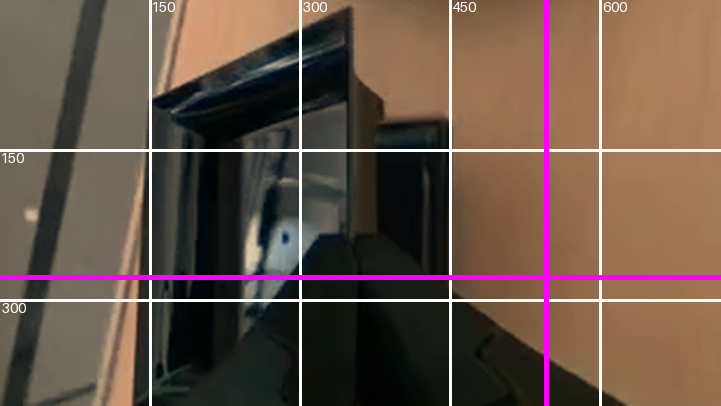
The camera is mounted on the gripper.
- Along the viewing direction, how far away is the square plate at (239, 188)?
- Somewhere near 14.9cm.
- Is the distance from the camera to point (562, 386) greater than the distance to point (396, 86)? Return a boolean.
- False
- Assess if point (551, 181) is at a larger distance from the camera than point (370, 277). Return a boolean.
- True
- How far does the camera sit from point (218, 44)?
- Around 21.1cm.
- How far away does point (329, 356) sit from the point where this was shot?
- 7.1cm or so.
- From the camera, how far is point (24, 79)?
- 153.6cm.
